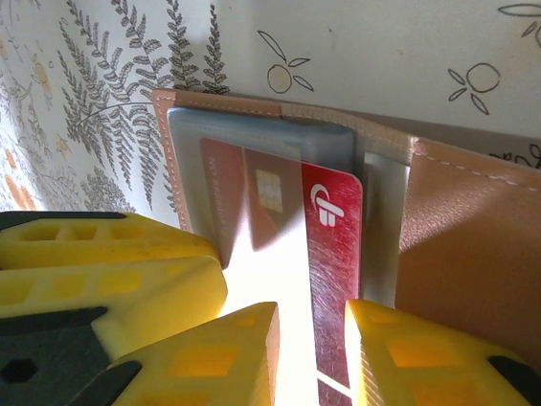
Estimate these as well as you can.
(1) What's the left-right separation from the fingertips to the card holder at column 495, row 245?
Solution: right 0.033 meters
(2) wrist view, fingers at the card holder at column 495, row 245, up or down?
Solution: up
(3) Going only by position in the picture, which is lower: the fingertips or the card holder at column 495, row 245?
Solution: the fingertips
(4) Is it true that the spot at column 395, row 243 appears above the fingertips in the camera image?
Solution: yes
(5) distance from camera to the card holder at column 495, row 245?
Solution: 0.069 meters
